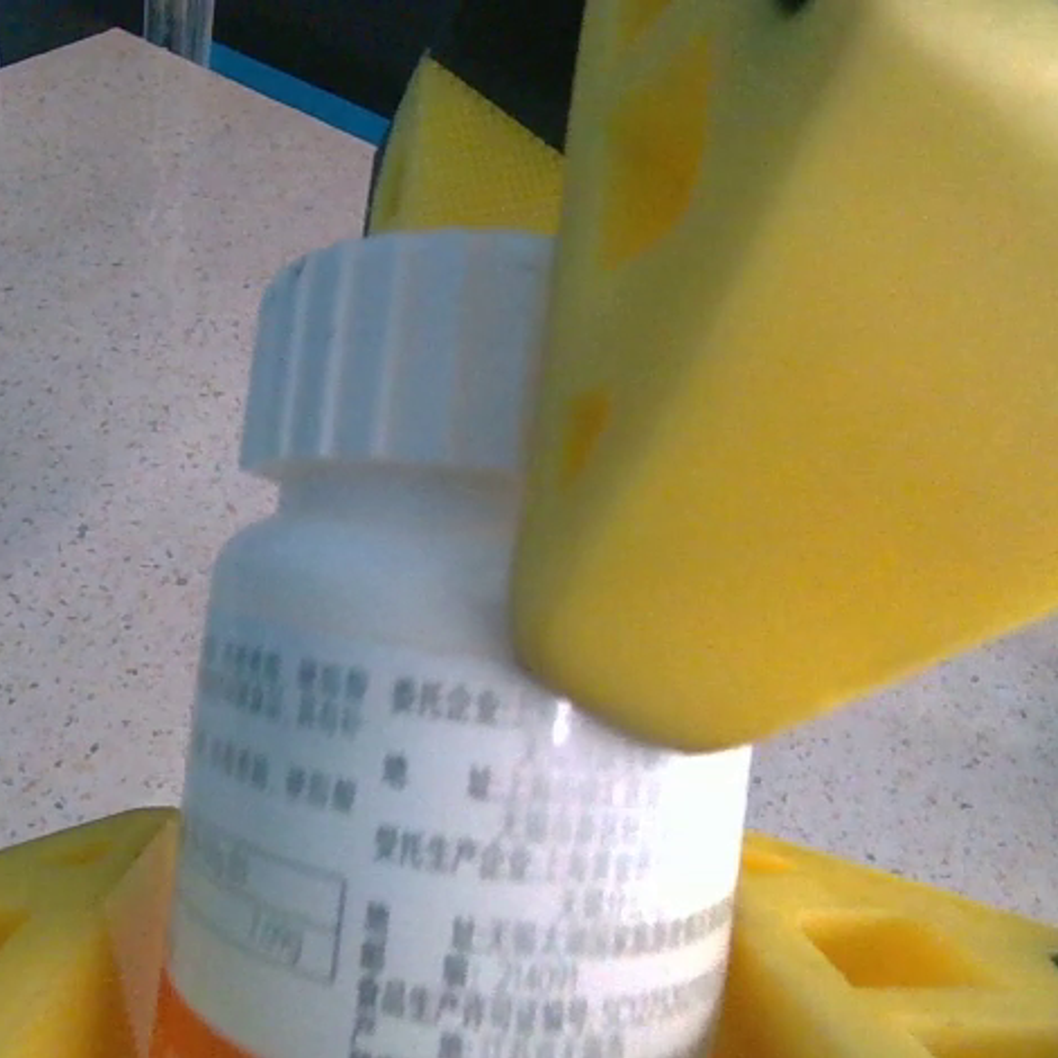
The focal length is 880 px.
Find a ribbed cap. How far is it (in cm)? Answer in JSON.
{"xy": [392, 338], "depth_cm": 5.7}
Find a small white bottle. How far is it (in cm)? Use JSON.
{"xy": [442, 879], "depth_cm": 5.2}
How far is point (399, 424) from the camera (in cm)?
5.6
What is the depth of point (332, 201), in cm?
54.8
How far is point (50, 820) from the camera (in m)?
0.266
